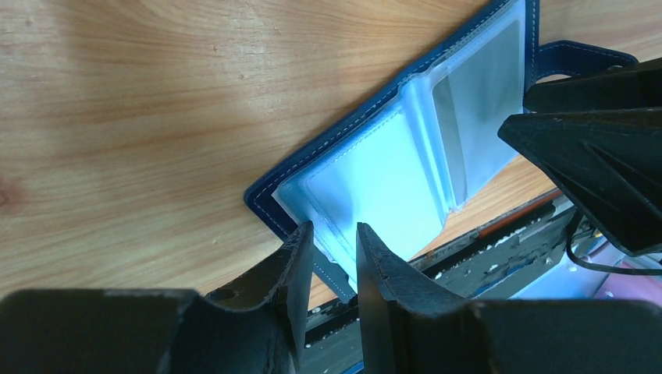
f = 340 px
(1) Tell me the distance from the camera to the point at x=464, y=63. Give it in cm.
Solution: Roughly 14.3 cm
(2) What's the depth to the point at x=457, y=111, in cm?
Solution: Roughly 15.5 cm
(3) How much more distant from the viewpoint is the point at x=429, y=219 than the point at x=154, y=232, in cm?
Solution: Roughly 7.2 cm
